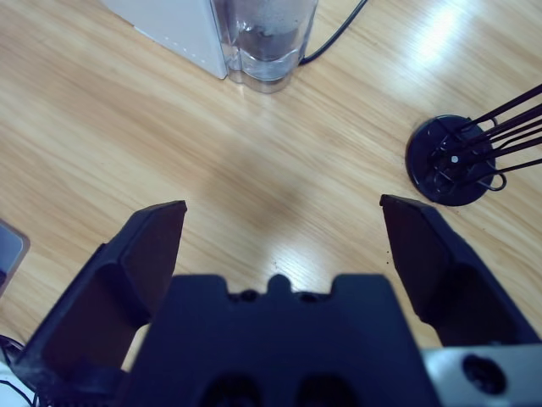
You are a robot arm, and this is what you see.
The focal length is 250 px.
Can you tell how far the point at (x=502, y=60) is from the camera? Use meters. 0.320m
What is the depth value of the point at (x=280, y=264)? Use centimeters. 28.9cm
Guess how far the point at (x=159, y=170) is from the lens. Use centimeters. 28.7cm
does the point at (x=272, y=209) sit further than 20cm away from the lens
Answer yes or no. yes
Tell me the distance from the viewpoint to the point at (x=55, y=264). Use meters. 0.274m
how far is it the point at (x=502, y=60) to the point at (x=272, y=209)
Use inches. 14.3in
